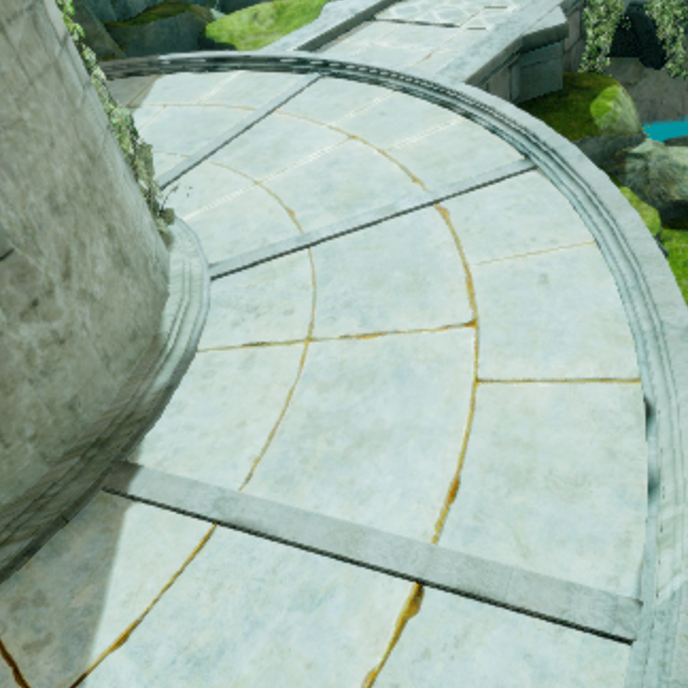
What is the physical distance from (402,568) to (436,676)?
2.03 ft

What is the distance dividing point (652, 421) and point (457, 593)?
1751 mm

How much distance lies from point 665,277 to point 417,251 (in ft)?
7.75

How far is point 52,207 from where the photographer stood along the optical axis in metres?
4.95

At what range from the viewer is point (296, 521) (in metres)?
4.72

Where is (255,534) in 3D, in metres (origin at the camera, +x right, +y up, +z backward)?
(-0.52, -1.17, -4.75)

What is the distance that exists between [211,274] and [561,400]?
3.69 m

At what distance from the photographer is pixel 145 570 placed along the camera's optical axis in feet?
15.8

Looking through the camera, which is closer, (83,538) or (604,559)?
(604,559)

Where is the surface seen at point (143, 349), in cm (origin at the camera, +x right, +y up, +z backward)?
(-160, 1, -602)

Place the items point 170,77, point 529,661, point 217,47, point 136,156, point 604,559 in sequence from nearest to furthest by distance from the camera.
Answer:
point 529,661, point 604,559, point 136,156, point 170,77, point 217,47

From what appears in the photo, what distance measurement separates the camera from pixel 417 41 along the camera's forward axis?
36.1ft

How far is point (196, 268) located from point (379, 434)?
2.92m

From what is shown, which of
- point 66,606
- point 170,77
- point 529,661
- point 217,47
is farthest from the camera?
point 217,47

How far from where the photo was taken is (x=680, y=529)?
3893 millimetres

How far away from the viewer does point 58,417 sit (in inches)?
209

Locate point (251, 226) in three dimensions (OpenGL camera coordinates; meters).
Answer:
(-0.96, 1.33, -7.53)

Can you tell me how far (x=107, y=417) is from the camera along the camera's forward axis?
560 cm

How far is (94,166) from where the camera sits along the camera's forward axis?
5.46 metres

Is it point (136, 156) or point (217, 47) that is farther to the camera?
point (217, 47)

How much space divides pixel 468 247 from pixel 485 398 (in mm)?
1911

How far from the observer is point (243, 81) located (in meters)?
10.8

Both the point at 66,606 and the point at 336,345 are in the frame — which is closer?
the point at 66,606
